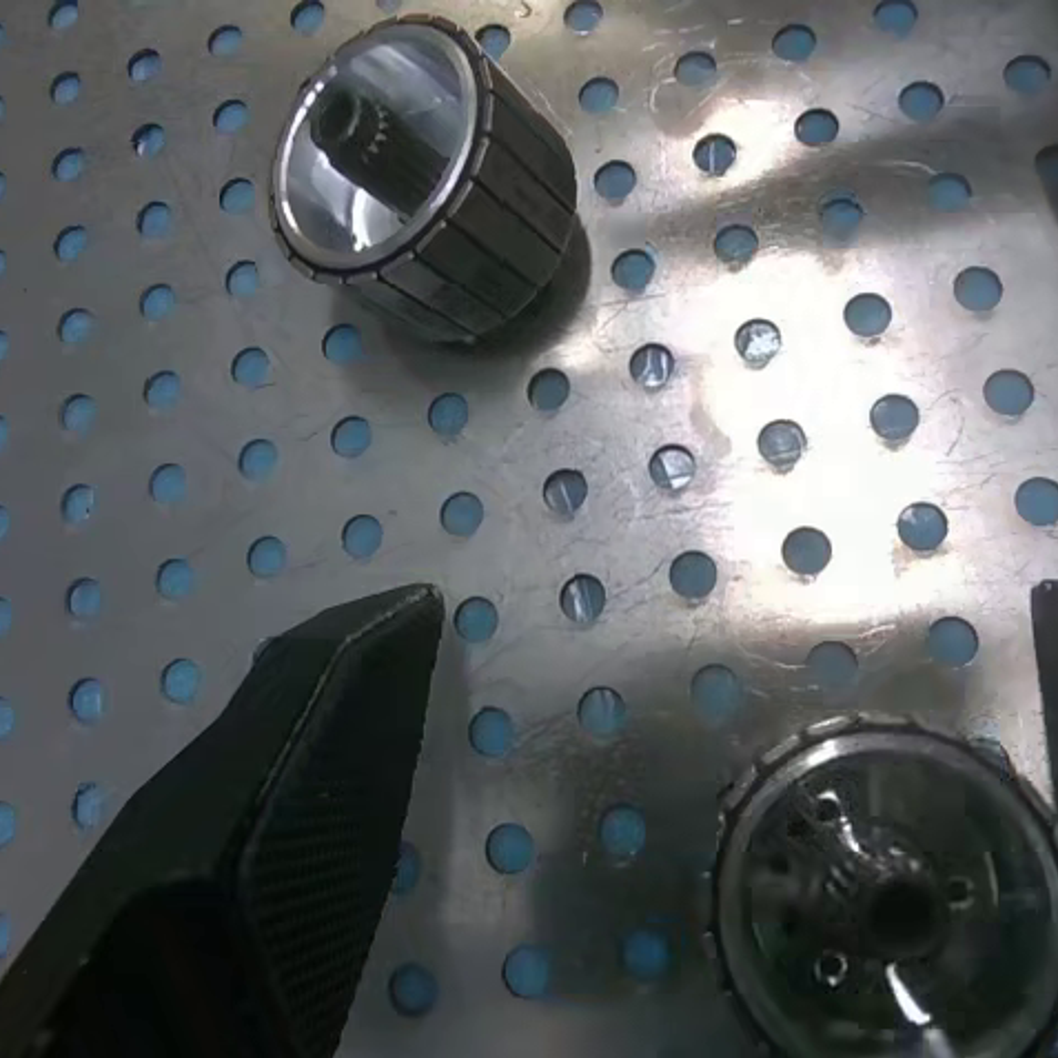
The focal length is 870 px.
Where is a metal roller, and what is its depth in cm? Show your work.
Position in the image: (420, 178)
Edges: (309, 78), (531, 299)
Apparent size = √((531 − 309)² + (299 − 78)²) = 313 px
Real size ≈ 3.6 cm
Depth = focal length × real size ÷ apparent size = 870 × 3.6 ÷ 313 = 10.0 cm
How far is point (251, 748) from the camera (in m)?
0.067
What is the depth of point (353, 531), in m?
0.118
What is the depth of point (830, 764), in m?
0.094
